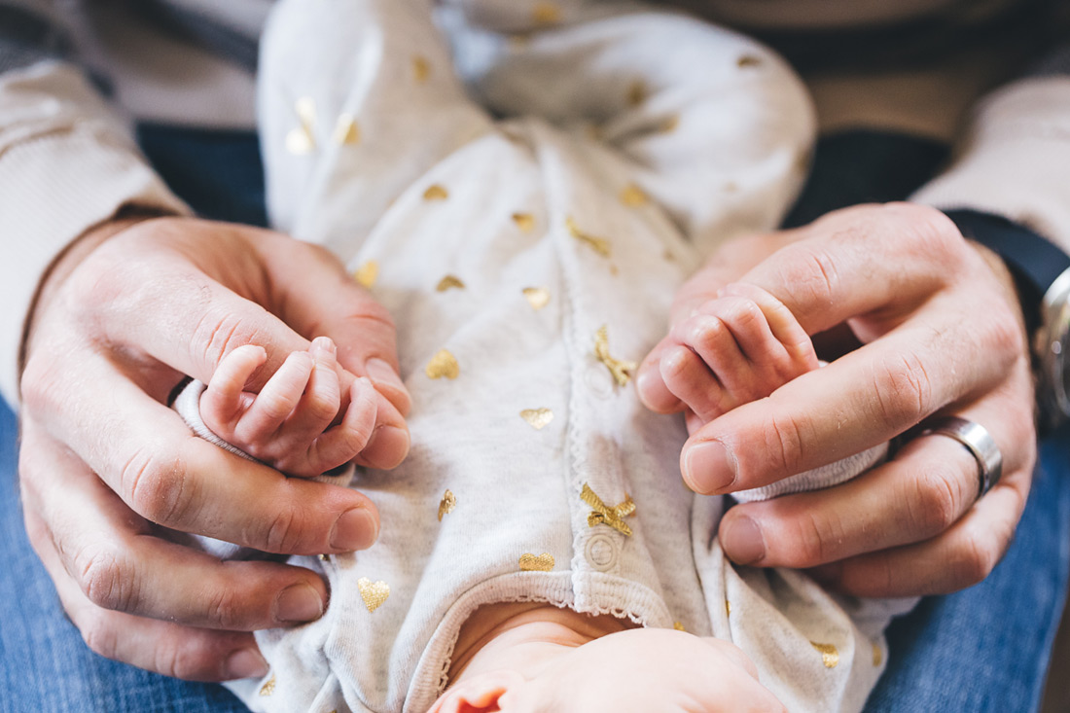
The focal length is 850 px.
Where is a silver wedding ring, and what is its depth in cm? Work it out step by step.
Pixel: (972, 445)
Edge pixels: (938, 416), (1001, 475)
Apparent size = √((1001 − 938)² + (475 − 416)²) = 86 px
True size ≈ 2.0 cm
Distance = focal length × true size / apparent size = 850 × 2.0 / 86 = 19.8 cm
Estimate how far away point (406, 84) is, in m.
0.259
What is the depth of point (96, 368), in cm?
18.8
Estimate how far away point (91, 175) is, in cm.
23.8
